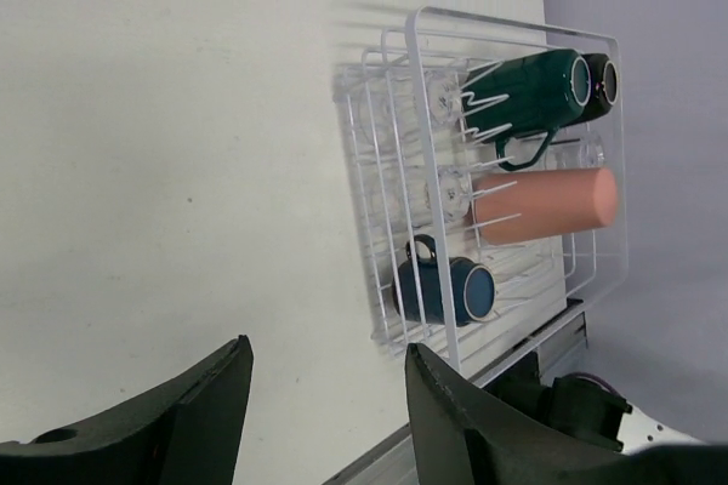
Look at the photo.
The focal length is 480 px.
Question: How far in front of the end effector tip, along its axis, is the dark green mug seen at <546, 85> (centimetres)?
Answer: 37.4 cm in the pointing direction.

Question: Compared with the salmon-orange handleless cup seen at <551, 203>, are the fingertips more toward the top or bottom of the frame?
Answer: The fingertips are closer to the bottom edge than the salmon-orange handleless cup seen at <551, 203>.

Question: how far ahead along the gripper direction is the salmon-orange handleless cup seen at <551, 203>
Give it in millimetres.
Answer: About 305 mm along the axis.

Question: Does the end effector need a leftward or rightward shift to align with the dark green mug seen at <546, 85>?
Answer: Right, that's it.

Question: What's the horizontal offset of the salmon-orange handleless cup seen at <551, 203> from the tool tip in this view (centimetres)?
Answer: About 21.4 cm right, I think.

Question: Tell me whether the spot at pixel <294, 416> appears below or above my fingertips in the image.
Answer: The spot at pixel <294, 416> appears below the fingertips in the image.

